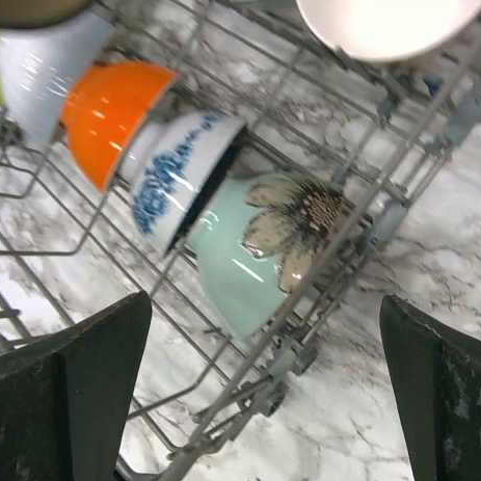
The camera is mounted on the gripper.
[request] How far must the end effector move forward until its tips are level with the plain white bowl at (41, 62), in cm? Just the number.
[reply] 22.8
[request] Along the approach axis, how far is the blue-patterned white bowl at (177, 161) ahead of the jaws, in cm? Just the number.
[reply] 12.5
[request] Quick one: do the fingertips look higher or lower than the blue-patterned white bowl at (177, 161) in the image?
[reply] lower
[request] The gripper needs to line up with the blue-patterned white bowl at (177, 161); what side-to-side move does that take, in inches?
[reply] 2.2 left
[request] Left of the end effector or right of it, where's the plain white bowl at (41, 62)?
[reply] left
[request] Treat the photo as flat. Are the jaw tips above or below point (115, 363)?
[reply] above
